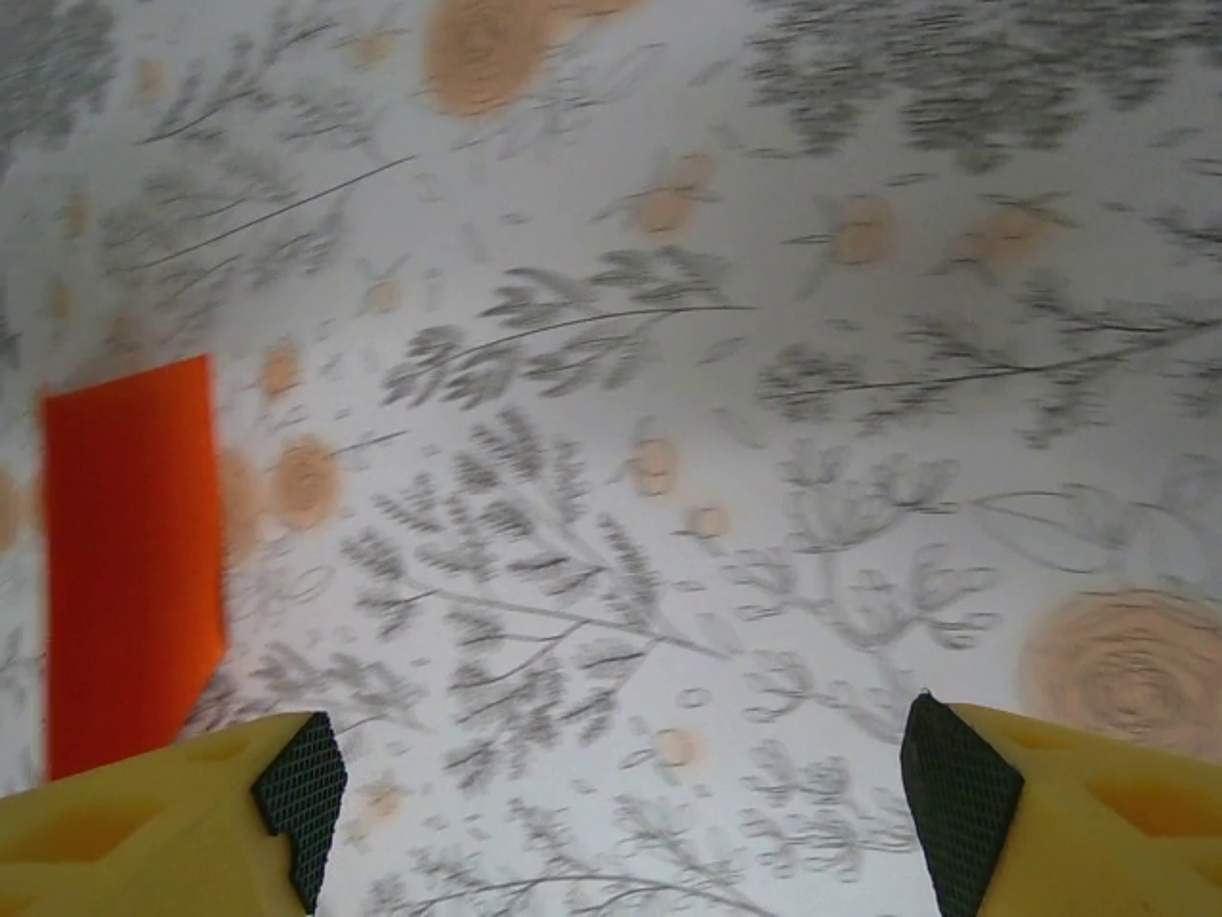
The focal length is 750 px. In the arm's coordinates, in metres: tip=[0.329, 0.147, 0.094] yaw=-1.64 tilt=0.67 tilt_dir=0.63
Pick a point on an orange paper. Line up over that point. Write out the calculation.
Orange paper: at (134, 505)
Spot straight below the gripper: (789, 634)
Offset right in the image ≈ -0.235 m
Offset up in the image ≈ 0.033 m
Image right, in the arm's axes = (cos(yaw), sin(yaw)) = (cos(-1.64), sin(-1.64)) = (-0.069, -0.998)
Image up, in the arm's axes = (-sin(yaw), cos(yaw)) = (0.998, -0.069)
Move = offset right · image right + offset up · image up = -0.235 · (-0.069, -0.998) + 0.033 · (0.998, -0.069) = (0.049, 0.232) m
New position = tip + move = (0.329, 0.147) + (0.049, 0.232) = (0.378, 0.379) m
Length of the move = √(0.049² + 0.232²) = 0.237 m
Lined up before the move (within 0.02 m)? 0.237 ≥ 0.02, so no
